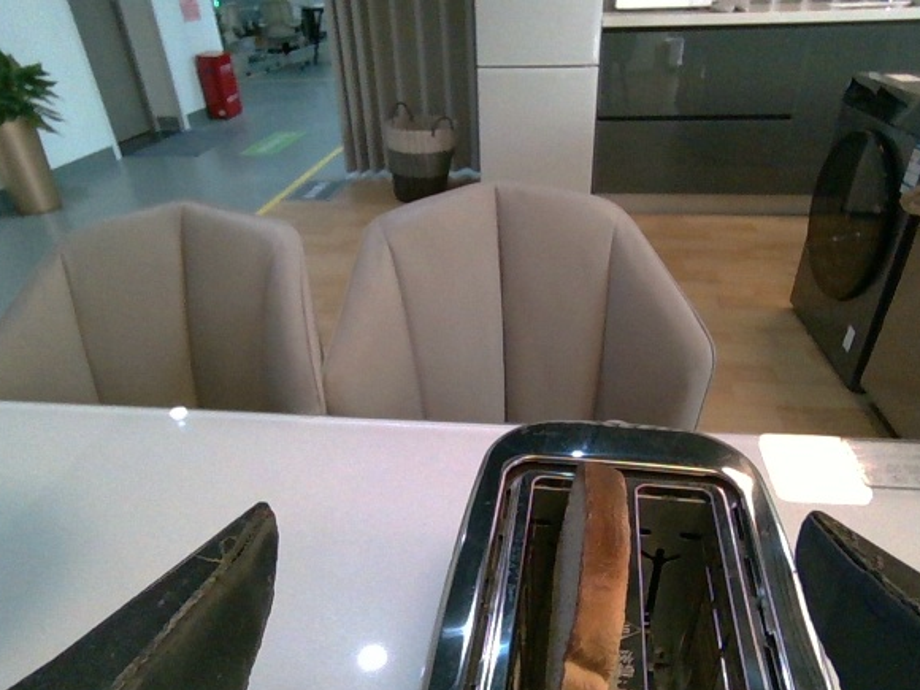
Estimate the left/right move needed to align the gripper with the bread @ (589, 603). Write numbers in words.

right by one inch

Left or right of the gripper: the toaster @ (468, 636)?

left

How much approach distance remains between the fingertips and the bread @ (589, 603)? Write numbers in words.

three inches

